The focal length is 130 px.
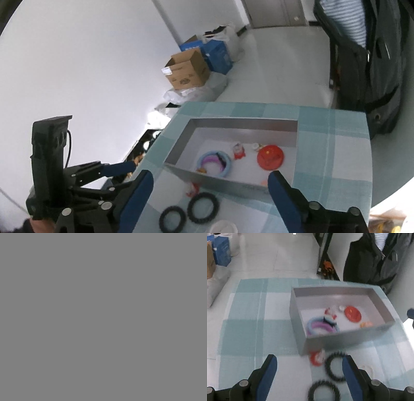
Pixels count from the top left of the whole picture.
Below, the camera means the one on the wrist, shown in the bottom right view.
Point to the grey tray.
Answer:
(296, 317)

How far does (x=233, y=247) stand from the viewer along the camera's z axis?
102.1 cm

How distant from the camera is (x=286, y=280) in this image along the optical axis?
1.029 feet

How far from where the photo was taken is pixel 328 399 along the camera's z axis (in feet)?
0.541

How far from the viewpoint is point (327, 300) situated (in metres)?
0.259

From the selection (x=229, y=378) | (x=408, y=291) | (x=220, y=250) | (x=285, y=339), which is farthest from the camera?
(x=220, y=250)

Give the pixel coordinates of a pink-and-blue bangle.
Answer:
(322, 325)

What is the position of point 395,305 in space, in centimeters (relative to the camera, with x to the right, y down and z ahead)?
(35.9, -5.6, 46.2)

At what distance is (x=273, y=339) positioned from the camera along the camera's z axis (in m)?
0.210

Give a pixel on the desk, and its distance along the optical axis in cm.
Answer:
(242,317), 22.2 cm

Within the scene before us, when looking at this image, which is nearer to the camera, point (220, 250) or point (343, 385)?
point (343, 385)

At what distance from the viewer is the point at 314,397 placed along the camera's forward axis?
0.164m

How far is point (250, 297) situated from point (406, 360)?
1.263 ft

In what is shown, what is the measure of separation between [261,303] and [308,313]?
3.89 inches

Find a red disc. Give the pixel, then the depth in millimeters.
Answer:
(352, 313), 277 millimeters

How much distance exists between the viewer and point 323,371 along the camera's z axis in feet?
0.632

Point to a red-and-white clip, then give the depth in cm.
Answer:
(316,358), 19.4 cm

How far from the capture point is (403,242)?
0.301 metres

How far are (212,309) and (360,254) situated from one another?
902 mm

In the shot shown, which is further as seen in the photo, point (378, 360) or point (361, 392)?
point (378, 360)

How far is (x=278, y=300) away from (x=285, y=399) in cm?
19.3

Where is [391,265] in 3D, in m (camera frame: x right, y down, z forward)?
(0.292, -0.194, 0.375)

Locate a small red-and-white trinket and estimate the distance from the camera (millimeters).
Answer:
[331,313], 268 millimeters
